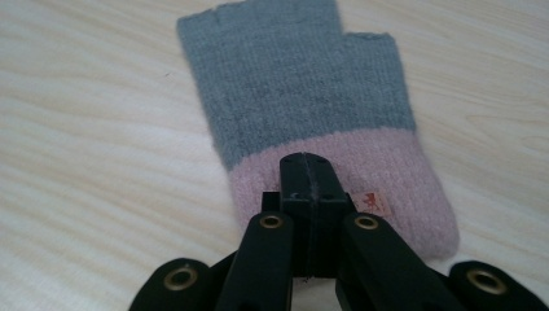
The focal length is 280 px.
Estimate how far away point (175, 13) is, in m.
0.17
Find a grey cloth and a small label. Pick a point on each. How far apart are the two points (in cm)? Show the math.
Grey cloth: pixel (298, 80), depth ≈ 14.5 cm
Small label: pixel (368, 200), depth ≈ 10.2 cm
Offset in the image plane ≈ 5.9 cm
Depth offset = 14.5 − 10.2 = 4.3 cm
Distance = √(offset in the image plane² + depth offset²) = √(5.9² + 4.3²) = 7.3 cm
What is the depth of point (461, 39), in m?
0.16
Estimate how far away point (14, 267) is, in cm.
11.5
